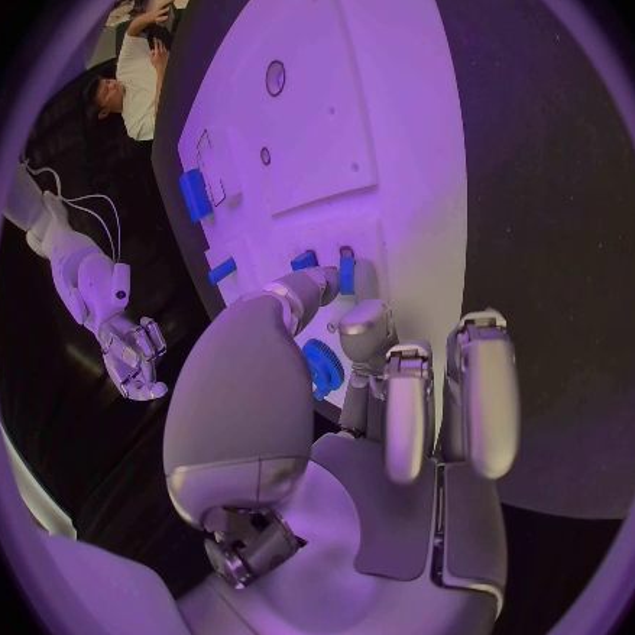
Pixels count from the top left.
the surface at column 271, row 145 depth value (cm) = 13
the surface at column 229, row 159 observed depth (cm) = 17
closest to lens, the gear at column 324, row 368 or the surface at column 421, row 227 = surface at column 421, row 227
